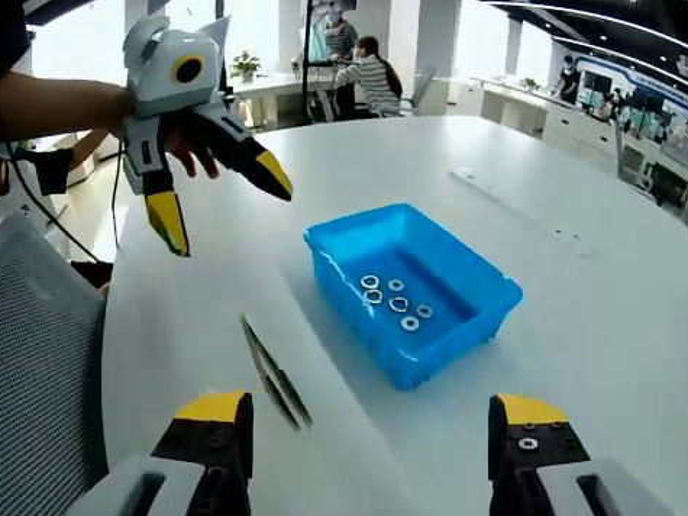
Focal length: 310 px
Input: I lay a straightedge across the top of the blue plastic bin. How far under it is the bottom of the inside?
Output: around 2 inches
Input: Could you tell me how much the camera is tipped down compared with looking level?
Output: around 38°
